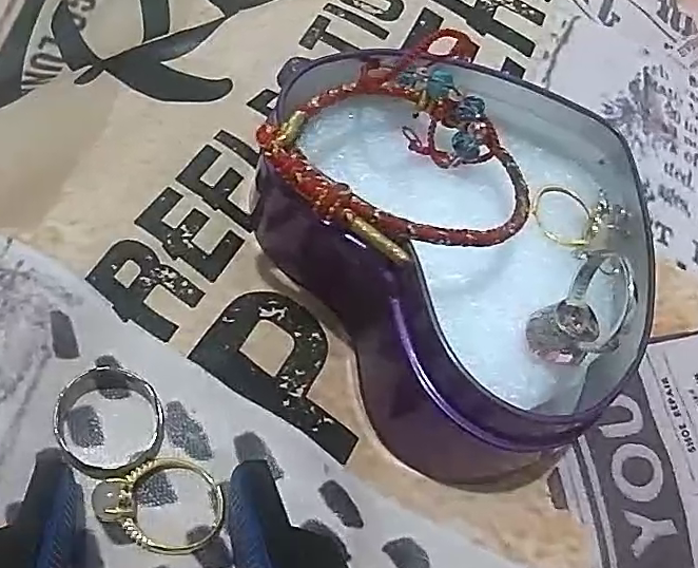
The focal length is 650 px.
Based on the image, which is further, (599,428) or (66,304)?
(599,428)

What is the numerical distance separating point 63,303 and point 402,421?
0.076 m

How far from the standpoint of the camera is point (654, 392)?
0.540ft

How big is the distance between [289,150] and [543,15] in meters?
0.161

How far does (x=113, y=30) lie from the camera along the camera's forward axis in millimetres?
224

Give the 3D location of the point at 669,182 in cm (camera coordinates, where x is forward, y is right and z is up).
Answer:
(21.1, 11.7, 3.6)

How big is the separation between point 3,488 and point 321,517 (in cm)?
6.2

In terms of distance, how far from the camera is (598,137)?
170 millimetres

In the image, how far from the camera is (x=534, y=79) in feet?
0.729

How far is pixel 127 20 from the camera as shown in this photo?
22.7cm

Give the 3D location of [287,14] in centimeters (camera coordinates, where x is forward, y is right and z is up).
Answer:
(21.0, -1.6, 9.2)

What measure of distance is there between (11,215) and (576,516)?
0.152 meters

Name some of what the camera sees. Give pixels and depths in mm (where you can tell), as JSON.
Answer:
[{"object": "thin gold ring", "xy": [170, 506]}, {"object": "purple heart-shaped tin", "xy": [386, 353], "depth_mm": 135}, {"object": "red braided bracelet", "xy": [386, 215]}, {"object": "silver ring", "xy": [109, 418]}]

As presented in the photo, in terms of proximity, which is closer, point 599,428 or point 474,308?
point 474,308

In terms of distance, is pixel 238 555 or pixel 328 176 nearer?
pixel 238 555

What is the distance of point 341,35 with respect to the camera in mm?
206

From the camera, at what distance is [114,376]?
126mm

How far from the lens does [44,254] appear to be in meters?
0.132
